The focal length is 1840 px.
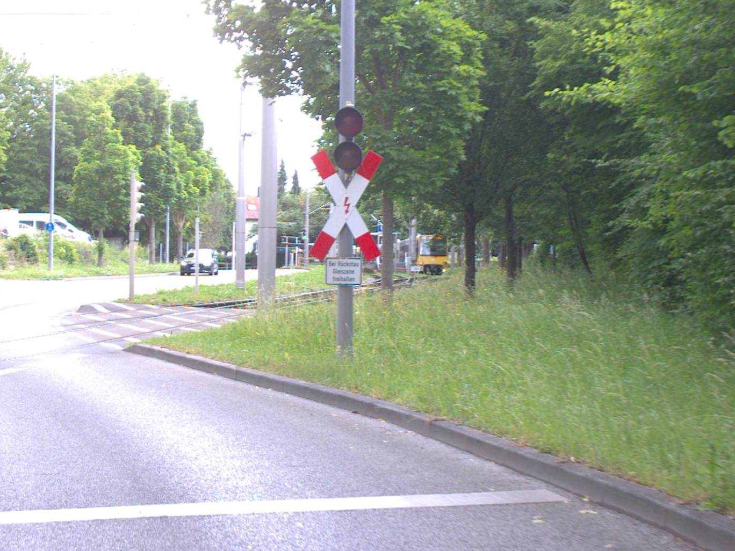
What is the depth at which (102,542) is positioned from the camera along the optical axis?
9491 millimetres

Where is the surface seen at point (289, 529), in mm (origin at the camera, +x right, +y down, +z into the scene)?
(-417, 1351, 9822)

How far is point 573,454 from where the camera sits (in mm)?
11915

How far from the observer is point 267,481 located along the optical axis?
1193cm

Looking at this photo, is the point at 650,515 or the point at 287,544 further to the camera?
the point at 650,515

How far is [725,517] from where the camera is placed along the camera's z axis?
9347mm

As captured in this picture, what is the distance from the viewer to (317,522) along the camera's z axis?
10.1 metres

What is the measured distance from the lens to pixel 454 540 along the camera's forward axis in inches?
379

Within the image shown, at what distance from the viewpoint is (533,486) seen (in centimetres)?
1165

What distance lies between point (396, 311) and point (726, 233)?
5.72 metres

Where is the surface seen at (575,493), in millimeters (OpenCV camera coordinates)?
(1270, 1323, 11272)

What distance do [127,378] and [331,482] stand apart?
31.2ft

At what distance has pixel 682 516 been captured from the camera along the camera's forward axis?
31.5 feet

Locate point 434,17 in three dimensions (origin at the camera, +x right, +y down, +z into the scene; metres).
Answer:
(1.01, -3.83, 27.52)

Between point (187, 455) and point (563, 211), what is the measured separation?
40.1m

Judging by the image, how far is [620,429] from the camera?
12462 mm

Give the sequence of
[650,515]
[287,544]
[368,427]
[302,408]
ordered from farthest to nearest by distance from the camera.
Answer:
[302,408] → [368,427] → [650,515] → [287,544]

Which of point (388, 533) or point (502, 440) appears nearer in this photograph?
point (388, 533)

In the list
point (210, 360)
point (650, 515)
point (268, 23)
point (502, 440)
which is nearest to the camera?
point (650, 515)

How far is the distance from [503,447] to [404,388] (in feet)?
13.2

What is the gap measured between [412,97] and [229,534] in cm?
1877

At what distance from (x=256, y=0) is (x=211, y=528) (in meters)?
19.1

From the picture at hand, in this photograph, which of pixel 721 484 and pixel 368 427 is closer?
pixel 721 484
